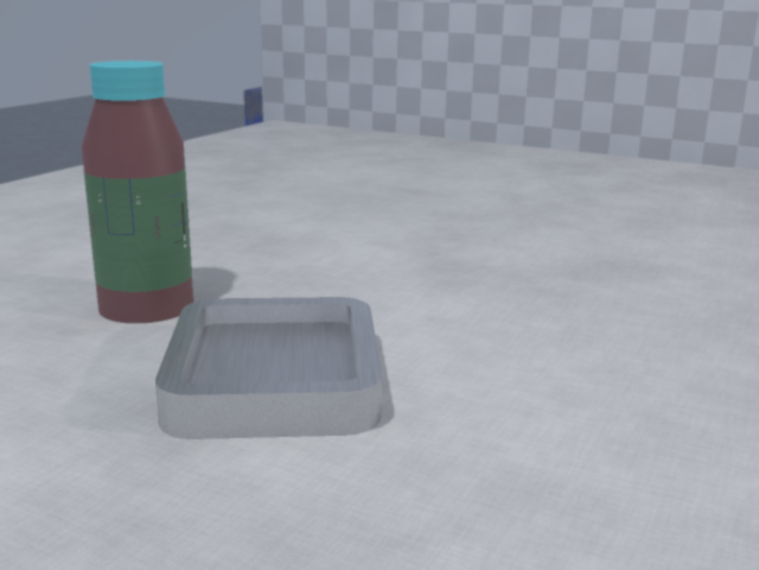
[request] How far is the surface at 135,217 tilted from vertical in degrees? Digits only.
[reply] 0
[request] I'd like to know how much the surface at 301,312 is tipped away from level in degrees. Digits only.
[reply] 90
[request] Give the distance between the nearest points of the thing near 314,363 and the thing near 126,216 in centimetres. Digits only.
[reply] 2.6
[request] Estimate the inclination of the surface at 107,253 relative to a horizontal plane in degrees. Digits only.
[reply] 90
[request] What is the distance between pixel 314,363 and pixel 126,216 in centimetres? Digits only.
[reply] 10.8
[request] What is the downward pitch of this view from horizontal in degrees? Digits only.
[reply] 20
